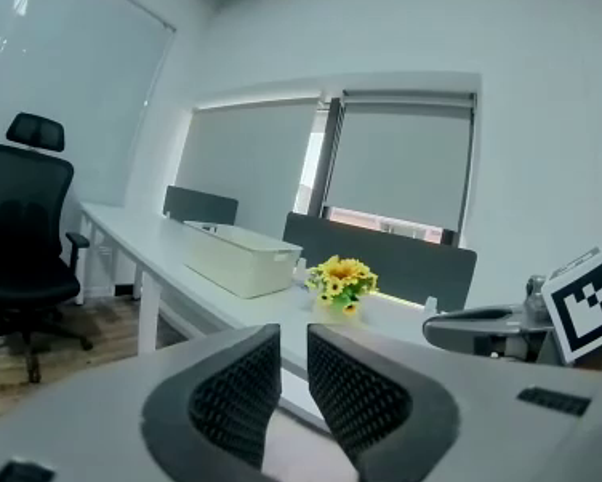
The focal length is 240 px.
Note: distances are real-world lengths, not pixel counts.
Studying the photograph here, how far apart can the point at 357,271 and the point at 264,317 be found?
0.245m

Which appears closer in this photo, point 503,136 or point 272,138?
point 503,136

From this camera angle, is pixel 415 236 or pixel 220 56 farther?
pixel 220 56

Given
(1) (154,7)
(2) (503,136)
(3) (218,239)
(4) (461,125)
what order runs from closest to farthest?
(3) (218,239) < (2) (503,136) < (4) (461,125) < (1) (154,7)

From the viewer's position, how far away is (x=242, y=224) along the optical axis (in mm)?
1508

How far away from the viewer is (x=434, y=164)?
41.42 inches

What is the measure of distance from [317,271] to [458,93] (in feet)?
3.771

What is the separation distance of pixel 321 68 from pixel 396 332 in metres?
1.291

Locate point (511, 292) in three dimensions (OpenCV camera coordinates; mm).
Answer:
(777, 211, 744)

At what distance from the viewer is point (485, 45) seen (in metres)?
0.730

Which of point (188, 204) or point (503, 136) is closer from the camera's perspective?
point (503, 136)

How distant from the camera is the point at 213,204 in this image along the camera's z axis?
138.6cm

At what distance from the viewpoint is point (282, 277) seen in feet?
2.456

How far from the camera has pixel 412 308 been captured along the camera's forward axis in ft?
2.753

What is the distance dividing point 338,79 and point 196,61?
145.8 cm

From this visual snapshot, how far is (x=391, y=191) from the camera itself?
115.2 cm

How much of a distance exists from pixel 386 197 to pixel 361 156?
10.53 inches

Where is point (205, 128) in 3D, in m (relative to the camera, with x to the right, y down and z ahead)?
(-0.771, -0.895, 1.734)

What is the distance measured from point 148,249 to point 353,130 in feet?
3.806

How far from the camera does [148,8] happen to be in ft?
3.850

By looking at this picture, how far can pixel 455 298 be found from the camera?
0.786 m

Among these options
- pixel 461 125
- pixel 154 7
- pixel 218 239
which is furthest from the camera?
pixel 154 7

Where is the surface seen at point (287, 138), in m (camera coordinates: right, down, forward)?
(-0.080, -0.618, 1.373)
